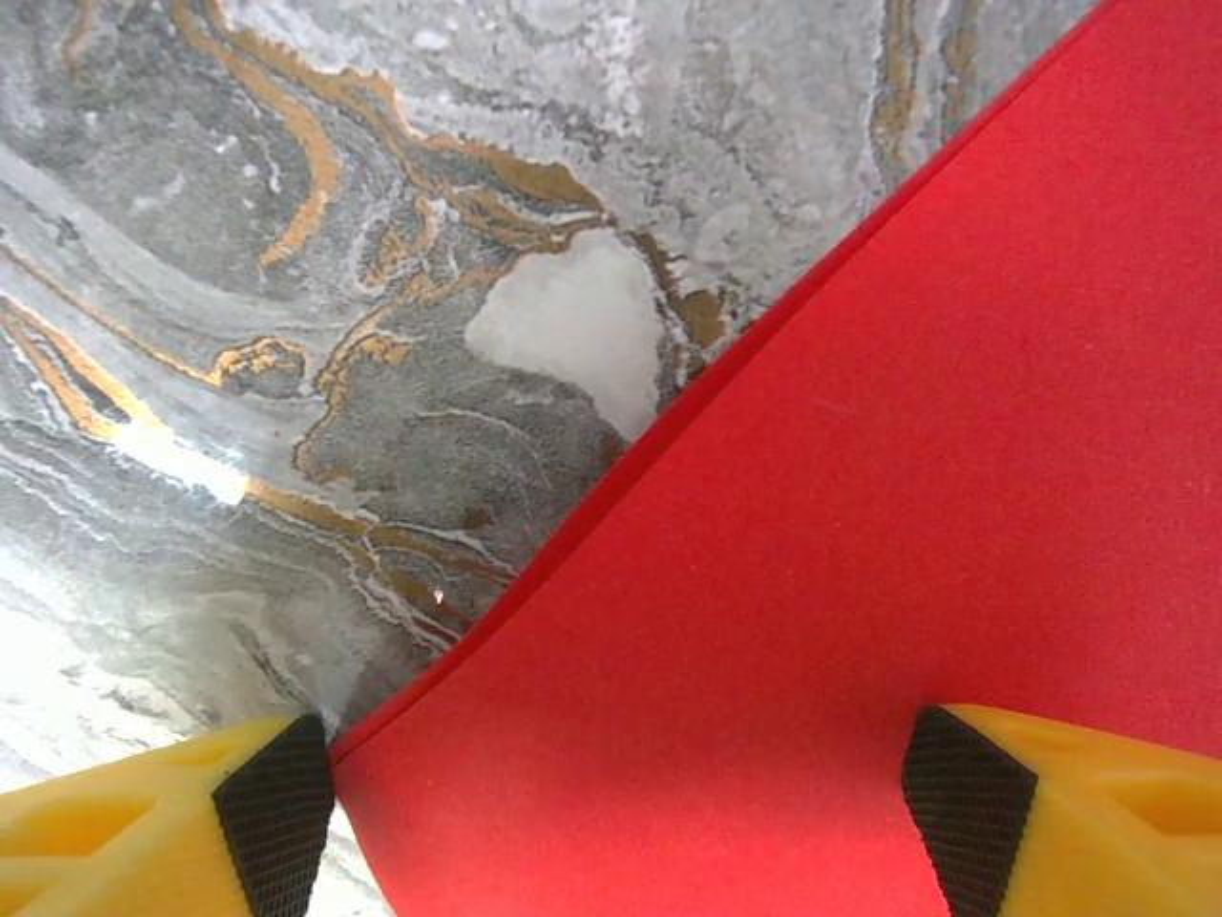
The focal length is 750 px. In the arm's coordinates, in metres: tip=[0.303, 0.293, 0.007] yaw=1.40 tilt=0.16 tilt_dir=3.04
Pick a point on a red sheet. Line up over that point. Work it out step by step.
Red sheet: pixel (940, 488)
Spot straight below the gripper: (621, 741)
Error right in the image ≈ 0.035 m
Error up in the image ≈ 0.033 m
Image right, in the arm's axes = (cos(yaw), sin(yaw)) = (cos(1.40), sin(1.40)) = (0.170, 0.985)
Image up, in the arm's axes = (-sin(yaw), cos(yaw)) = (-0.985, 0.170)
Move = error right × image right + error up × image up = 0.035 × (0.170, 0.985) + 0.033 × (-0.985, 0.170) = (-0.027, 0.040) m
Goal = tip + move = (0.303, 0.293) + (-0.027, 0.040) = (0.276, 0.333) m
Distance to move = √((-0.027)² + 0.040²) = 0.048 m
Already lined up (within 0.02 m)? 0.048 ≥ 0.02, so no
